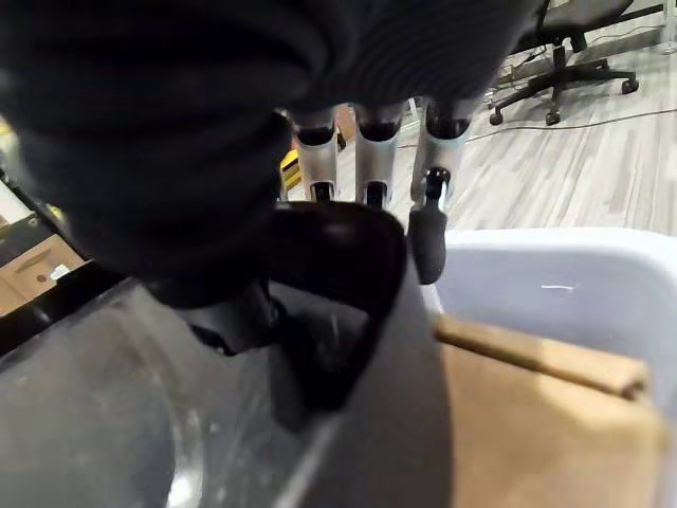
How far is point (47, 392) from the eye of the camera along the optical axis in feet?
0.565

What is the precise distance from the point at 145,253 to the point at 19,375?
0.623ft

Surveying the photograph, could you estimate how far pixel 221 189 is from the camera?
60 millimetres

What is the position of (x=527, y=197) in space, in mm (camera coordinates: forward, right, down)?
(995, 611, -219)

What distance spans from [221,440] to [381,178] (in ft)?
0.406

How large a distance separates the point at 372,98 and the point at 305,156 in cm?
6.5

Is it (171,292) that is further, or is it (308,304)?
(308,304)

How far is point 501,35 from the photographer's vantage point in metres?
0.065

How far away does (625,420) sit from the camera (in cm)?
9.4

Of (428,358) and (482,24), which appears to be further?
(428,358)

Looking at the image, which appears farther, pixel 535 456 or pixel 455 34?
pixel 535 456

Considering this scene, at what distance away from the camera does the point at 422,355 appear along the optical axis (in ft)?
0.344

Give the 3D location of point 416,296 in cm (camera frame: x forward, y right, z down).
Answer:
(10.3, 2.9, 0.8)

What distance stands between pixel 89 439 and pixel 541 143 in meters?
1.454

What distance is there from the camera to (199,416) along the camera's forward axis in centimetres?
15.3

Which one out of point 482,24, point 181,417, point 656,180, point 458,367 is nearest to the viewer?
point 482,24

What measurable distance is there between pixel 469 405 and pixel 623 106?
157.3 centimetres

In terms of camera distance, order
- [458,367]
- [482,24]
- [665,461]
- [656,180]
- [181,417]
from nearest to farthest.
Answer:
[482,24]
[665,461]
[458,367]
[181,417]
[656,180]

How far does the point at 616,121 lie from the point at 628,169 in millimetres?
324

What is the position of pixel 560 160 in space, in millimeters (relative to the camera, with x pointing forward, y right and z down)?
(1068, 762, -355)

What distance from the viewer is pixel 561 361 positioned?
0.113m

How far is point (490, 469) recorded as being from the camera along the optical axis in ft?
0.371

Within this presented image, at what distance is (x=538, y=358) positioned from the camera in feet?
0.387
